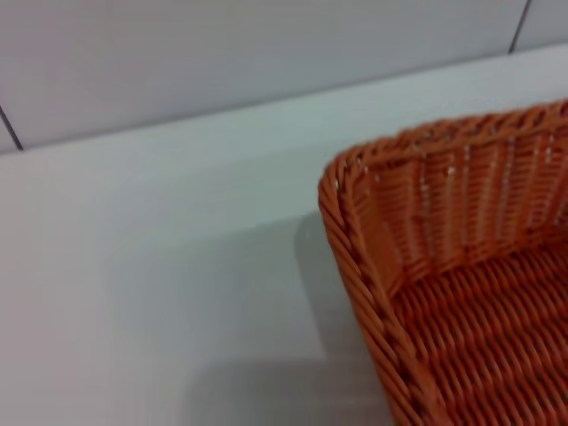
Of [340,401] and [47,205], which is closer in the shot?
[340,401]

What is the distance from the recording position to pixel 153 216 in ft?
1.21

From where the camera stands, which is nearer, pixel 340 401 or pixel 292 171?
pixel 340 401

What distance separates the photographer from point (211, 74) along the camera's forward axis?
0.41m

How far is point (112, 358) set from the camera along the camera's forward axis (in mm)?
306

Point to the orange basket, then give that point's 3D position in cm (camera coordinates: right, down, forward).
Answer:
[444,267], at (9.9, 3.1, 32.4)

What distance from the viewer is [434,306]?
311 mm

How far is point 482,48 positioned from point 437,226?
0.22 metres

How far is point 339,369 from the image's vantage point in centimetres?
29.7

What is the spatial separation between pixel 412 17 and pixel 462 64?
0.248 feet

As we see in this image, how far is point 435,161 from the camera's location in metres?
0.29

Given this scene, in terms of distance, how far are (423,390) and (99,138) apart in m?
0.32

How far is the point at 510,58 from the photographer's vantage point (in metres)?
0.46

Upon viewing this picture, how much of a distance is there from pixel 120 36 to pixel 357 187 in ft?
0.67

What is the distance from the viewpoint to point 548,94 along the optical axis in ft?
1.42

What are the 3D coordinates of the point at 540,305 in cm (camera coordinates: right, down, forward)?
(14.8, 5.1, 30.7)

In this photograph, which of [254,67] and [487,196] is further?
[254,67]

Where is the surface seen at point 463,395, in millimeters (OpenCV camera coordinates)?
(94, 91, 277)
